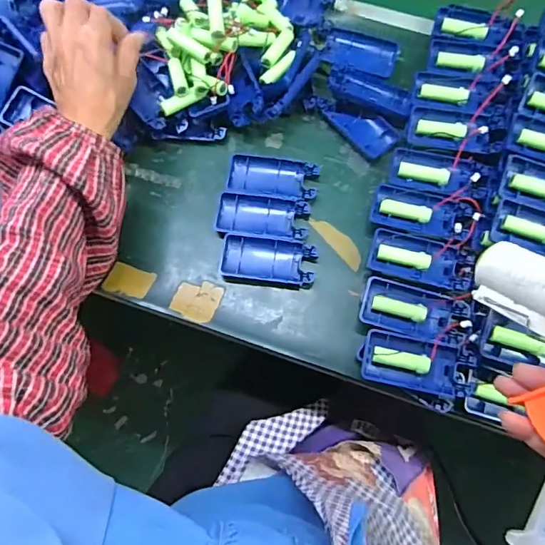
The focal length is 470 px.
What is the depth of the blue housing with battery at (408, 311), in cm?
43.2
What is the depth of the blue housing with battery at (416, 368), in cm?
42.2
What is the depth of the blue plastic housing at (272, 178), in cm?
49.1
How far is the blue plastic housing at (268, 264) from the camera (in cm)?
46.6
